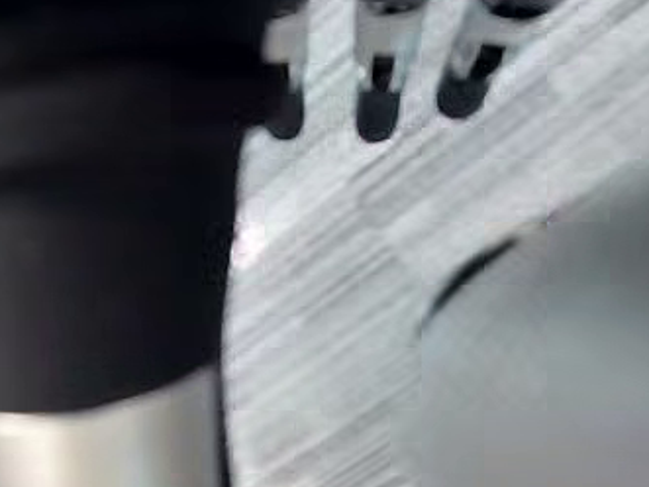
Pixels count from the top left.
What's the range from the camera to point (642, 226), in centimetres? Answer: 7.4
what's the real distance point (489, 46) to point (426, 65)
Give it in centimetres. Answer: 46.4
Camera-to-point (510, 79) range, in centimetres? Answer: 58.3
